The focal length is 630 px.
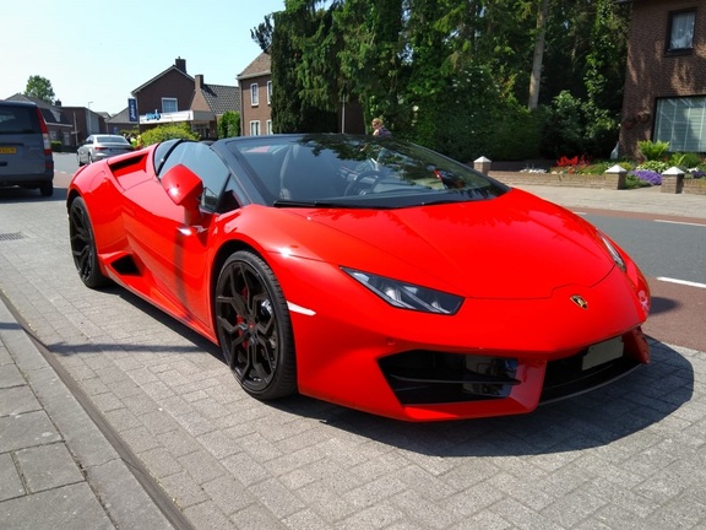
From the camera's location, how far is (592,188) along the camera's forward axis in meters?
16.9

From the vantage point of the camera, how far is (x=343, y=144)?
402 cm

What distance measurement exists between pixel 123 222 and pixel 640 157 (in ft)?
74.3

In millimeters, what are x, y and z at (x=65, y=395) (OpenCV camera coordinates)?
(-1362, 619, 2966)

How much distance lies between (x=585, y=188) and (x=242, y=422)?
1588 centimetres

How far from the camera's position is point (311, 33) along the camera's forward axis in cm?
2949

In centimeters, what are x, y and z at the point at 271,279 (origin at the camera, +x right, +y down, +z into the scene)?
(-37, 6, 285)

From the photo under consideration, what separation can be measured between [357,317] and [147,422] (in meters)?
1.16

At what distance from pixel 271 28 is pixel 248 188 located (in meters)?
40.8

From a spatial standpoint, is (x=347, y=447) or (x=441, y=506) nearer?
(x=441, y=506)

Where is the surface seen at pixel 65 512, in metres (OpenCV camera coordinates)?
(-0.96, 0.82, 2.08)

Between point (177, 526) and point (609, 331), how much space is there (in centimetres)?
184

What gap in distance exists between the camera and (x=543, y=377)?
251 cm

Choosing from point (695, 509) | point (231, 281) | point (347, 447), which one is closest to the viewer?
point (695, 509)

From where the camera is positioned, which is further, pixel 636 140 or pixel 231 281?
pixel 636 140

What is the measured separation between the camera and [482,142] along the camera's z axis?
2431 centimetres

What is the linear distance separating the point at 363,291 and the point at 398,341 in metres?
0.26

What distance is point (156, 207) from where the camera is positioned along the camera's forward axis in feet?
13.3

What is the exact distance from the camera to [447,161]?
4.17 metres

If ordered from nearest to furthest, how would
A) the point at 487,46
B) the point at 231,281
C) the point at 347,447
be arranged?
the point at 347,447, the point at 231,281, the point at 487,46

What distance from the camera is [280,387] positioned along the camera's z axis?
2898 mm

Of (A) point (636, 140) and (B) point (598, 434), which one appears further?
(A) point (636, 140)

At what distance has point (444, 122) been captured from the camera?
24.1m
